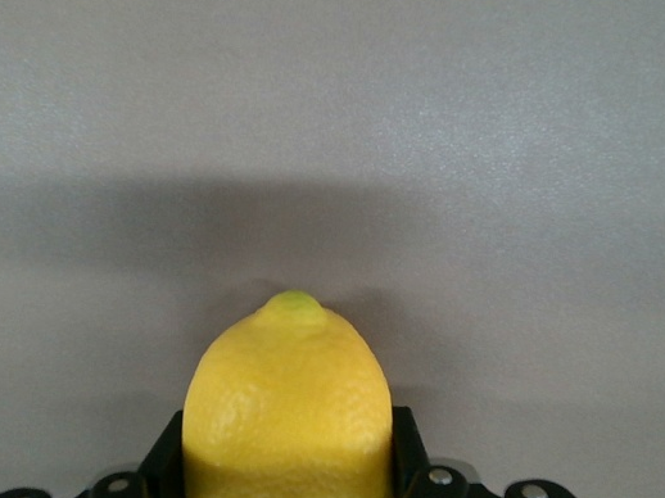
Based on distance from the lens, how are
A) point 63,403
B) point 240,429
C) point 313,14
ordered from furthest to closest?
point 63,403, point 313,14, point 240,429

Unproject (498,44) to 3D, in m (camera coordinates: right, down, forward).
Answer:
(0.052, -0.064, 0.155)

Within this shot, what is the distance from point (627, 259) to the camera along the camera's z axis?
0.162 m

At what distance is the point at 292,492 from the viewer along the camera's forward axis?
0.375 ft

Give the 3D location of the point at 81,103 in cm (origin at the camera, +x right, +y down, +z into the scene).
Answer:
(-8.4, -4.9, 16.3)

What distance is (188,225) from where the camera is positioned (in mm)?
167

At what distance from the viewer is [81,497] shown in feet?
0.381

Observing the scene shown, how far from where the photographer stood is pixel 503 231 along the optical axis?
0.163m

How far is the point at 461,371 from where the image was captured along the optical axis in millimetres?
170

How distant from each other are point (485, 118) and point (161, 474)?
13.7 cm

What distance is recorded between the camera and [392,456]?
134 millimetres

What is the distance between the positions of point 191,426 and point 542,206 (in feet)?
0.408

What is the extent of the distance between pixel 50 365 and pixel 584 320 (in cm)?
18.7

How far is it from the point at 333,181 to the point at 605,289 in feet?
0.316

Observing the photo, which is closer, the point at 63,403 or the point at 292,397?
the point at 292,397

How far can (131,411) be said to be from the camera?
0.178 m

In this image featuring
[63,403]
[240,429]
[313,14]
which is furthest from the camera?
[63,403]

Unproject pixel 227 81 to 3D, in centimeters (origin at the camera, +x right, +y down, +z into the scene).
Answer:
(-3.4, -5.4, 16.0)

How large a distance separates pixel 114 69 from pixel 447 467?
15.4 centimetres

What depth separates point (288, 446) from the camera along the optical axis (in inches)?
4.54

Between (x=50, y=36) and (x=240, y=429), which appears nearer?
(x=240, y=429)

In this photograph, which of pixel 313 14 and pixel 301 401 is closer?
pixel 301 401

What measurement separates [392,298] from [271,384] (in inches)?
2.39
